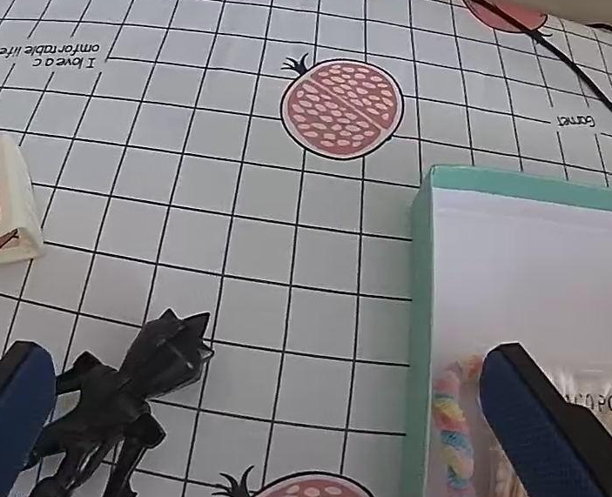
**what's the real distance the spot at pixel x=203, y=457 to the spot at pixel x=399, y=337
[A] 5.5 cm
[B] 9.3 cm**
B

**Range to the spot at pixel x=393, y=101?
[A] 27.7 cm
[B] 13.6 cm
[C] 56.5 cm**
A

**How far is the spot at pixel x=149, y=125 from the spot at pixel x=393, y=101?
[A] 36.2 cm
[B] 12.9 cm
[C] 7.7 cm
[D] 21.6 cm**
B

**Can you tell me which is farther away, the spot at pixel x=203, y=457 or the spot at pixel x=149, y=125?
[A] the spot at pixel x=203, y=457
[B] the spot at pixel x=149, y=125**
B

